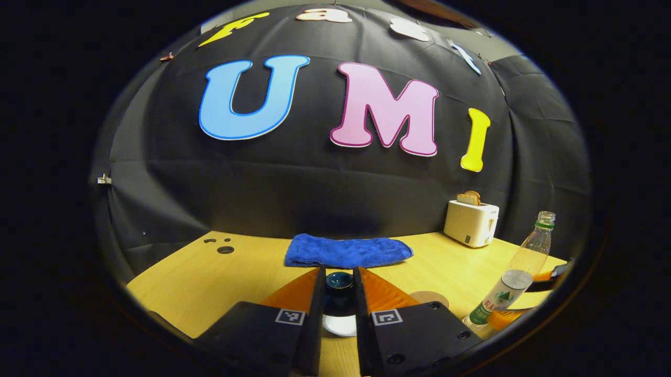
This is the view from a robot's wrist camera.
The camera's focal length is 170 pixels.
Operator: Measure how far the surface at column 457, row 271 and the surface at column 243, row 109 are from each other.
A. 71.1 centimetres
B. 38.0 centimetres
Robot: A
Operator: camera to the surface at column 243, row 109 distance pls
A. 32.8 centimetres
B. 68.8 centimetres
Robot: A
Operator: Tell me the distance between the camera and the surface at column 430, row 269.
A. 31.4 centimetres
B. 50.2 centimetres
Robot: A
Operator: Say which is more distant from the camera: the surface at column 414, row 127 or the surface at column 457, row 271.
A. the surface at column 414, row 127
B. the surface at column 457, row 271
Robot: A
